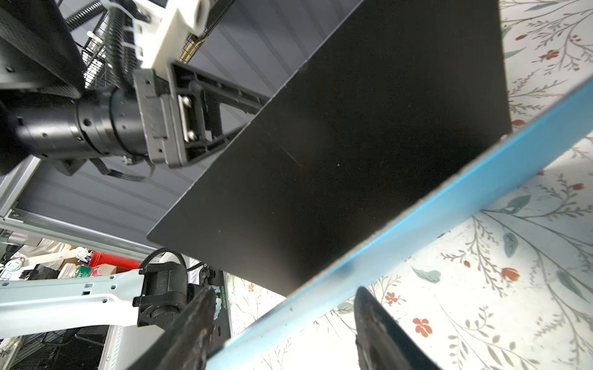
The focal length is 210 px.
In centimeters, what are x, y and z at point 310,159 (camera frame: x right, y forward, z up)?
(1.8, 15.1, 1.4)

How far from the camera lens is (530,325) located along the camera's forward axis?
0.174 meters

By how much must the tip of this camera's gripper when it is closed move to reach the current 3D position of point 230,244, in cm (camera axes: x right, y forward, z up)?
(-4.7, 8.6, -0.2)

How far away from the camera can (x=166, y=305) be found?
12.66 inches

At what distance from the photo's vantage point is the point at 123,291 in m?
0.309

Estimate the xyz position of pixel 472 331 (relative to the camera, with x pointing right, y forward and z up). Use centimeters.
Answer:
(17.3, 19.2, -13.2)

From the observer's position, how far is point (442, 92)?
0.484 feet

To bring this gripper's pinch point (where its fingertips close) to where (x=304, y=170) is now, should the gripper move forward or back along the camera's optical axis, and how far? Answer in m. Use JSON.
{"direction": "forward", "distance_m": 0.061}

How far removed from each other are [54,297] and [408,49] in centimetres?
46.6

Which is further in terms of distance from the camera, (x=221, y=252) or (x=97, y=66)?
(x=97, y=66)

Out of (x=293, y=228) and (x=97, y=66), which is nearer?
(x=293, y=228)

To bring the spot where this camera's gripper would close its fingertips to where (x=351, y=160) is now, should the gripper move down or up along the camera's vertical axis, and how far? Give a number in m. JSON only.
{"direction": "up", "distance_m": 0.065}

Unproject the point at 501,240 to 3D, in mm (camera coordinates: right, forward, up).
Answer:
(214, 207, -57)

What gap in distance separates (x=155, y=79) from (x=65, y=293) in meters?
0.326

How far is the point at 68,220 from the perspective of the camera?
538mm

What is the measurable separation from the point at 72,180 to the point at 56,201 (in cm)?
7.3

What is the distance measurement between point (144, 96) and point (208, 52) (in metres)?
0.377

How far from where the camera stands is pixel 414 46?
0.411 ft

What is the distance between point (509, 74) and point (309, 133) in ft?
1.044

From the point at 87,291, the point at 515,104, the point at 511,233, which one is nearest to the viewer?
the point at 511,233

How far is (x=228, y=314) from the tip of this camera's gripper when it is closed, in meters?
0.369

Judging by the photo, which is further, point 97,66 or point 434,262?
point 97,66

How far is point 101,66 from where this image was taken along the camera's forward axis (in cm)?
37.2

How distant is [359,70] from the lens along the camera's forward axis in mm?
126

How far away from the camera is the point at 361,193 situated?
18.4 centimetres

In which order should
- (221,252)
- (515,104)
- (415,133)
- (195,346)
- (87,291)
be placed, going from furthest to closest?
(87,291) → (515,104) → (221,252) → (415,133) → (195,346)

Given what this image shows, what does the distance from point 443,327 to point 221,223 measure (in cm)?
23.5
